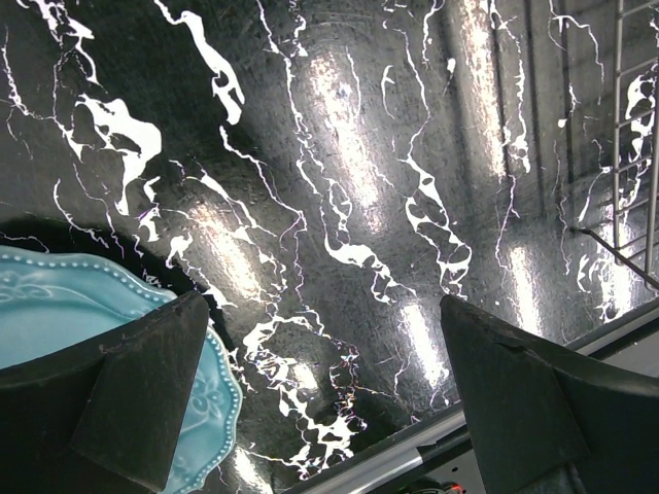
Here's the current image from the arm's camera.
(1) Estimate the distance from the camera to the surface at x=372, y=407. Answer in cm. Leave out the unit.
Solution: 31.5
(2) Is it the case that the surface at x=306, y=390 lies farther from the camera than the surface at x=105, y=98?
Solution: yes
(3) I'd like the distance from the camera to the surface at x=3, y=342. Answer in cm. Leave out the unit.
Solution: 20.9
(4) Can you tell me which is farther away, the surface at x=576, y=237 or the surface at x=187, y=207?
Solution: surface at x=576, y=237
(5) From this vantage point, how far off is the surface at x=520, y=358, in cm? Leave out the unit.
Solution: 8.9
